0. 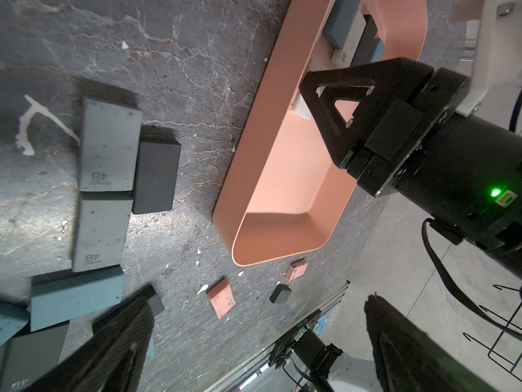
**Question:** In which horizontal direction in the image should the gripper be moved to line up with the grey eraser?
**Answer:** Left.

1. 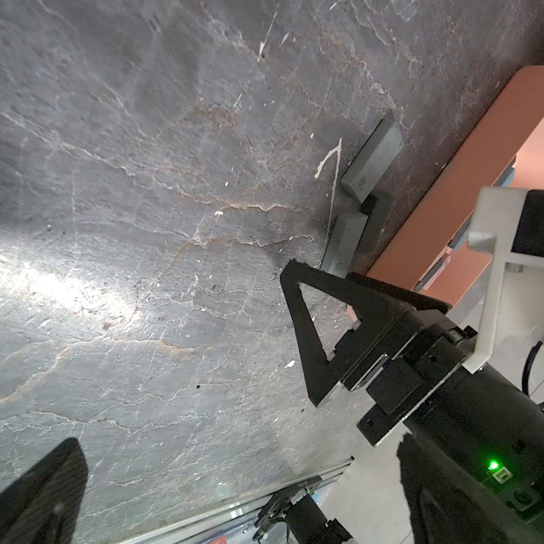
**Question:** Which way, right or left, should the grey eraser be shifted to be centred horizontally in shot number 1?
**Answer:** Left.

